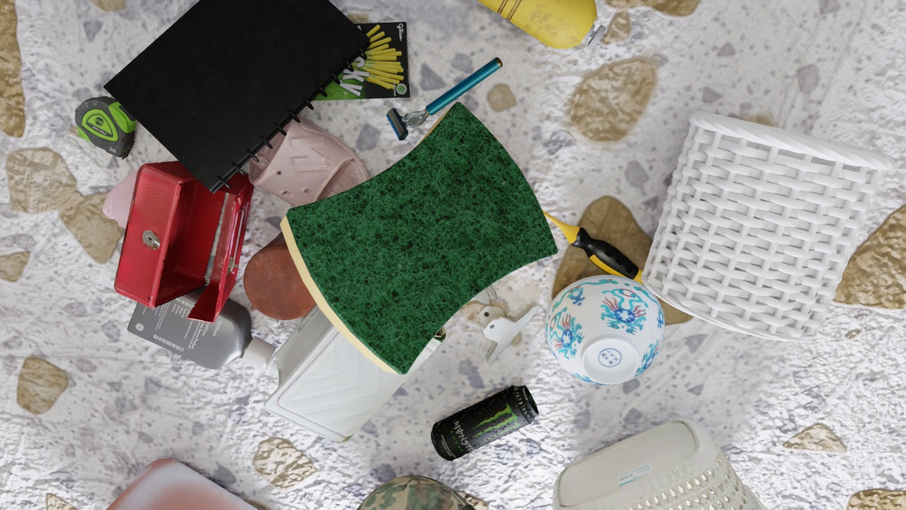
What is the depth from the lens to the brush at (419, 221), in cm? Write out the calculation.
Edges: (319, 309), (525, 177)
Real size parallel to the image plane ≈ 26.1 cm
Size in the image = √((525 − 319)² + (309 − 177)²) = 245 px
Focal length ≈ 650 px
Depth = focal length × real size ÷ size in the image = 650 × 26.1 ÷ 245 = 69.2 cm
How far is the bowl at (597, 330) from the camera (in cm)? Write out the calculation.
Edges: (544, 330), (664, 330)
Real size parallel to the image plane ≈ 14.1 cm
Size in the image = 664 − 544 = 120 px
Depth = focal length × real size ÷ size in the image = 650 × 14.1 ÷ 120 = 76.4 cm
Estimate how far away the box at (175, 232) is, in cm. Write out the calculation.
Edges: (178, 161), (150, 307)
Real size parallel to the image plane ≈ 17.0 cm
Size in the image = √((178 − 150)² + (307 − 161)²) = 149 px
Depth = focal length × real size ÷ size in the image = 650 × 17.0 ÷ 149 = 74.2 cm
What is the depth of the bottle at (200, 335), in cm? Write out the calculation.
Edges: (137, 304), (267, 363)
Real size parallel to the image plane ≈ 18.0 cm
Size in the image = √((267 − 137)² + (363 − 304)²) = 143 px
Depth = focal length × real size ÷ size in the image = 650 × 18.0 ÷ 143 = 81.8 cm
